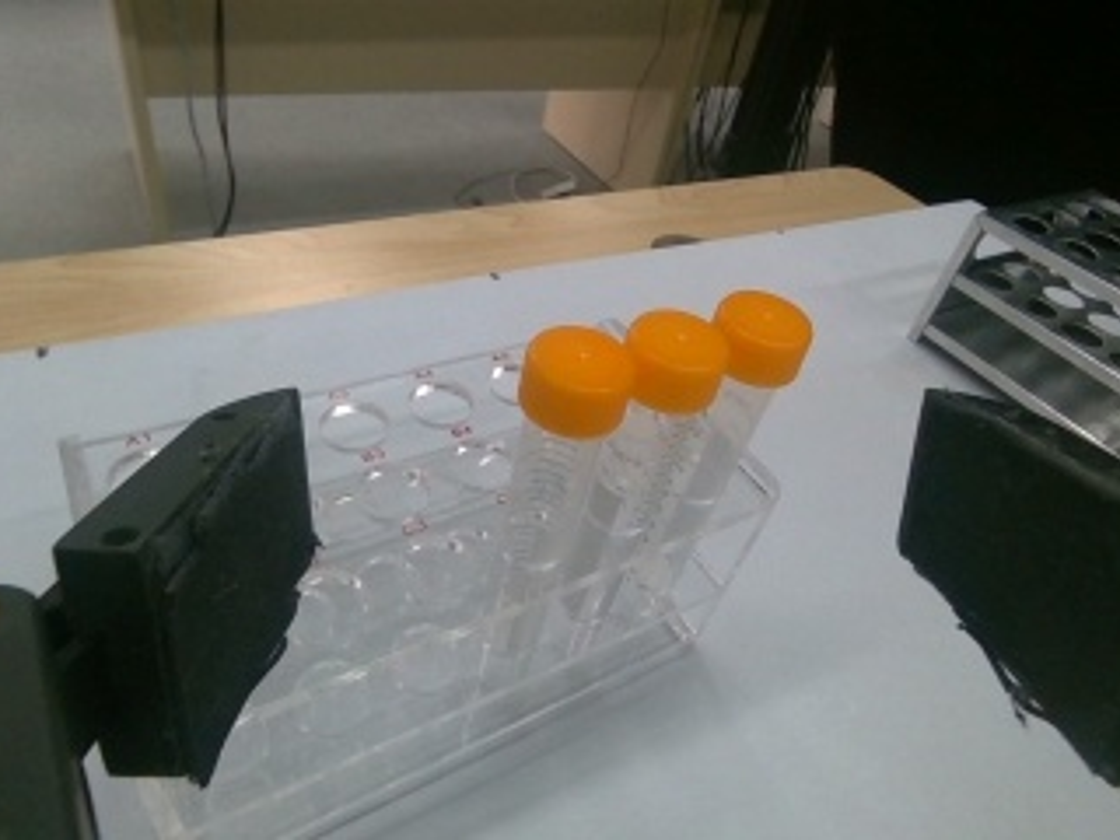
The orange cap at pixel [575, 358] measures 2 cm across.
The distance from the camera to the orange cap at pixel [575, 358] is 14 cm.
